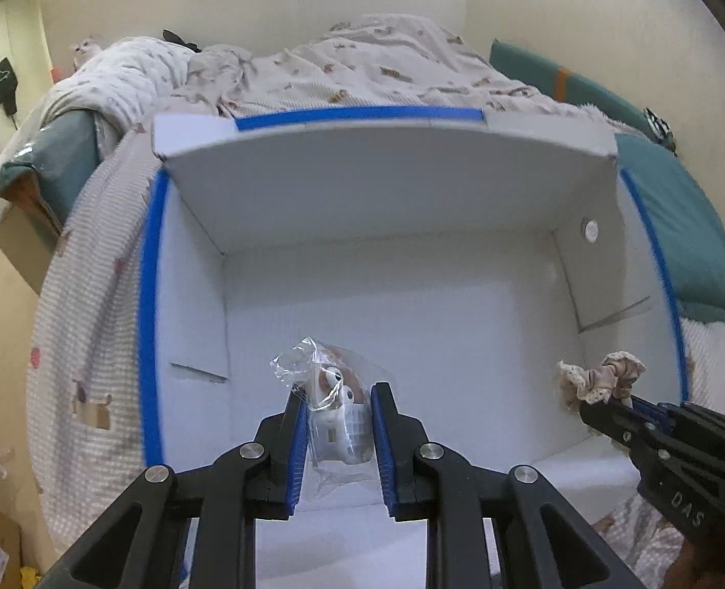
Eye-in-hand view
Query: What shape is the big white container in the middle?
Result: It is a roughly rectangular open box with raised sides.
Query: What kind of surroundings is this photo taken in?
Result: It looks like a room indoors, with patterned fabric spread over furniture behind the main work area.
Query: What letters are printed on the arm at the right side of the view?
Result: DAS
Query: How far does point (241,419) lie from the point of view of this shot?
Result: About 8.4 inches
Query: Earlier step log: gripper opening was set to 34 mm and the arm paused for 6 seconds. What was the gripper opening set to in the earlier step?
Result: 34 mm
